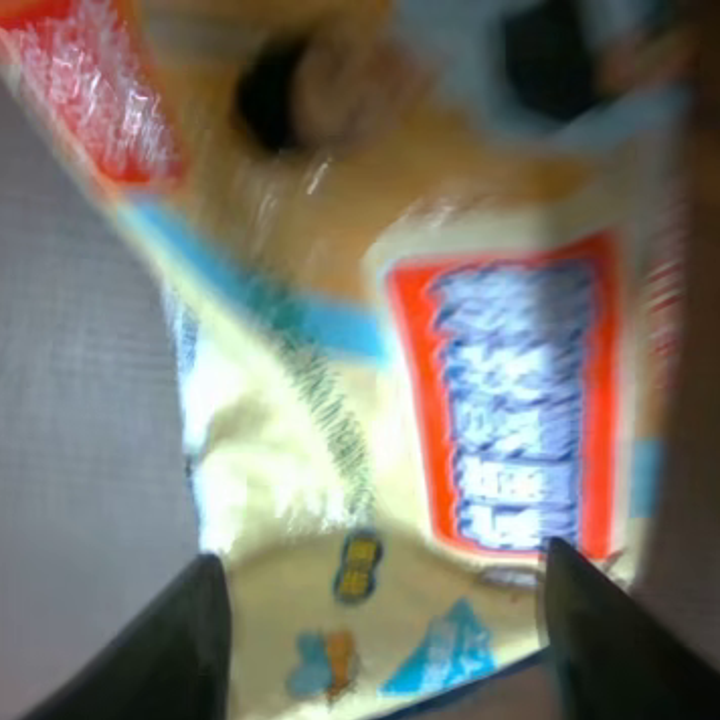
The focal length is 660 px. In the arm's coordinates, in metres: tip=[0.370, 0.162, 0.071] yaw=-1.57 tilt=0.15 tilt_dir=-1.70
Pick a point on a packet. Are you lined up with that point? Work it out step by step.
Packet: pixel (379, 168)
Spot straight below the gripper: (331, 402)
Error right in the image ≈ 0.012 m
Error up in the image ≈ 0.049 m
Image right, in the arm's axes = (cos(yaw), sin(yaw)) = (cos(-1.57), sin(-1.57)) = (0.001, -1.000)
Image up, in the arm's axes = (-sin(yaw), cos(yaw)) = (1.000, 0.001)
Move = error right × image right + error up × image up = 0.012 × (0.001, -1.000) + 0.049 × (1.000, 0.001) = (0.049, -0.012) m
Goal = tip + move = (0.370, 0.162) + (0.049, -0.012) = (0.419, 0.150) m
Length of the move = √(0.049² + (-0.012)²) = 0.050 m
Lined up (within 0.02 m)? 0.050 ≥ 0.02, so no
